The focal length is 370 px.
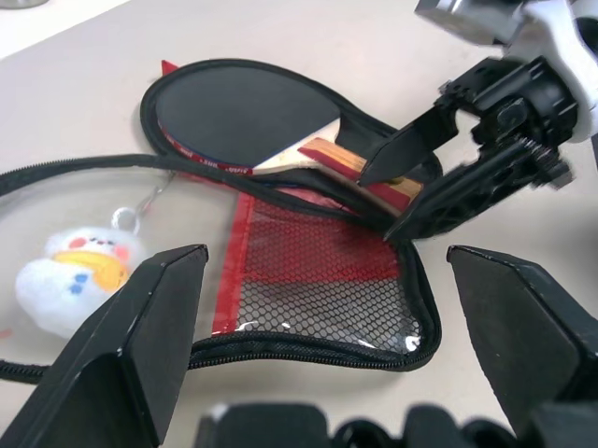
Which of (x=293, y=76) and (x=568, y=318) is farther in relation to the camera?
(x=293, y=76)

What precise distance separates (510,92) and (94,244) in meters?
0.21

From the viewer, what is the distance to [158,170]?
0.29m

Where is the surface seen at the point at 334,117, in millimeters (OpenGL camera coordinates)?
(31, 99, -328)

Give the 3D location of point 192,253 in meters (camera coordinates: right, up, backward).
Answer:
(-0.027, -0.007, -0.095)

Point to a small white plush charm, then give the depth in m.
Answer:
[85, 271], 0.165 m

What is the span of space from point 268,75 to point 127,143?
15.9 centimetres

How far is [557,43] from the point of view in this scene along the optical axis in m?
0.16

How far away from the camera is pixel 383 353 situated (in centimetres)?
18.2

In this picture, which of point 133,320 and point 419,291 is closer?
point 133,320

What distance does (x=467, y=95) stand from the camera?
0.629 feet

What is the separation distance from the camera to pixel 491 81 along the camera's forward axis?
0.18 m

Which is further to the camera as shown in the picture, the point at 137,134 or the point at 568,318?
the point at 137,134

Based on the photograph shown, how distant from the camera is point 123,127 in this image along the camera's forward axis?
32.2cm

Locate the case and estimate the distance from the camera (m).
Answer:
[318,290], 0.210 m

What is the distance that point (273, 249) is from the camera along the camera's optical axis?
220 millimetres

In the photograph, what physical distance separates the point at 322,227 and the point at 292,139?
0.09m

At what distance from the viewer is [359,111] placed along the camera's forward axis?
1.110 ft

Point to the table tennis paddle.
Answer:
[244, 116]
